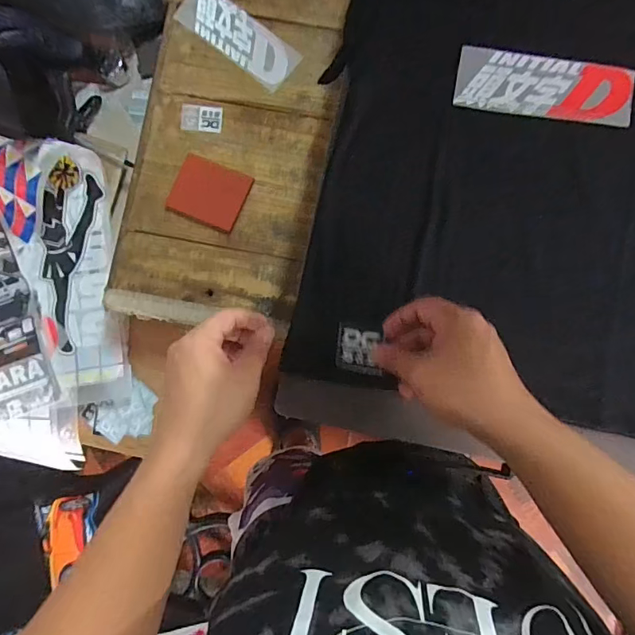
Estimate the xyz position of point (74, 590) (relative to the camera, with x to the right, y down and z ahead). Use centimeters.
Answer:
(-15.0, 16.8, 28.2)

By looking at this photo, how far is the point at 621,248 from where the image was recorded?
0.427 m

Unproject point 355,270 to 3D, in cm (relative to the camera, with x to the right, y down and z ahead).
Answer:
(3.6, -4.5, 42.9)

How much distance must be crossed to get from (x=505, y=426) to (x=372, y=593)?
0.130 meters

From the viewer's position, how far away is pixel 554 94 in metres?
0.442

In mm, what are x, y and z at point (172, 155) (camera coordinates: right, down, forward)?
(-188, -210, 586)

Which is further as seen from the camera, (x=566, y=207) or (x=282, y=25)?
(x=282, y=25)

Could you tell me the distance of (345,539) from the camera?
1.083 feet

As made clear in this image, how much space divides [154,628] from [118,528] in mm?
78

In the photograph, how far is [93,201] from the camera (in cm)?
65.2

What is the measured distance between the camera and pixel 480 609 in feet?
0.860

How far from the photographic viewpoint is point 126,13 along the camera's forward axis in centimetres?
64.8

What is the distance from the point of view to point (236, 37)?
1.938 ft

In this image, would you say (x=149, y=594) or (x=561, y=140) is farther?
(x=561, y=140)

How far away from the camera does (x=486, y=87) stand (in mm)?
443

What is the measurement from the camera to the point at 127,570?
0.952 feet

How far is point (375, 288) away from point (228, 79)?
0.366 meters

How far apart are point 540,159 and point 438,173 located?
0.324ft

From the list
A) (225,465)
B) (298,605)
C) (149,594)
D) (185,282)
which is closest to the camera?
(298,605)

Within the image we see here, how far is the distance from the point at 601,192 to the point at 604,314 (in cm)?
11.7

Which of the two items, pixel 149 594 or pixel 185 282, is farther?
pixel 185 282

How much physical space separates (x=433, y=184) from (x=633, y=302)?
0.697 ft

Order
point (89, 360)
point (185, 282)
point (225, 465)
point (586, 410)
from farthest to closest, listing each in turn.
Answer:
point (225, 465), point (89, 360), point (185, 282), point (586, 410)
